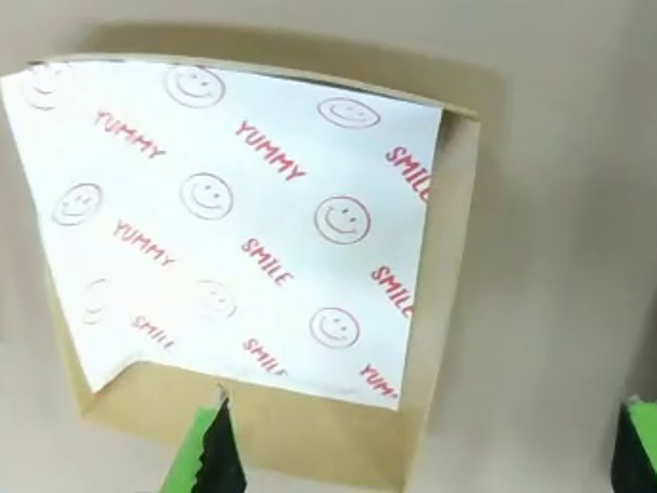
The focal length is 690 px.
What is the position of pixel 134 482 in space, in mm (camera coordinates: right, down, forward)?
(-95, 112, 313)

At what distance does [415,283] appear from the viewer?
22.1cm

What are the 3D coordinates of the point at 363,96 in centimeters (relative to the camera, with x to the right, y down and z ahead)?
(0.9, -4.0, 18.3)

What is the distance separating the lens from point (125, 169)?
21.3 cm

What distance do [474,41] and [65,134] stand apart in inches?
4.76

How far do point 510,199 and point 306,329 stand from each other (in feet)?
0.280

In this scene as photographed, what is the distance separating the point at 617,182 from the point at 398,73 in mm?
73

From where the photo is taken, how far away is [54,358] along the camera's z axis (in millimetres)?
282

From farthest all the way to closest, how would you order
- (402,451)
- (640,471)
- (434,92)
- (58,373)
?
(58,373) → (402,451) → (434,92) → (640,471)

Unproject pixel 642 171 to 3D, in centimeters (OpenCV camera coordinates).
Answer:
(9.2, -2.2, 18.9)

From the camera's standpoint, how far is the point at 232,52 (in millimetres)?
199

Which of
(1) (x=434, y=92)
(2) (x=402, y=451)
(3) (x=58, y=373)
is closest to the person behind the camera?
(1) (x=434, y=92)

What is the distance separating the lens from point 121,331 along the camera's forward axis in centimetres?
25.9

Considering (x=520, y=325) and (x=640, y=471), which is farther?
(x=520, y=325)

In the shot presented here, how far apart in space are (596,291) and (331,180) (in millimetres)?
92

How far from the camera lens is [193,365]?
26.4 cm

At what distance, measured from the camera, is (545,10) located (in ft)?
0.567

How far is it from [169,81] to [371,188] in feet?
0.222

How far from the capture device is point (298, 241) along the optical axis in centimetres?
22.4

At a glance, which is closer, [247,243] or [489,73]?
[489,73]

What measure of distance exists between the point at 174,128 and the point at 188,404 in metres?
0.112

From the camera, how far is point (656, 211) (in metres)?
0.194

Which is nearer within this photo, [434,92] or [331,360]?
[434,92]
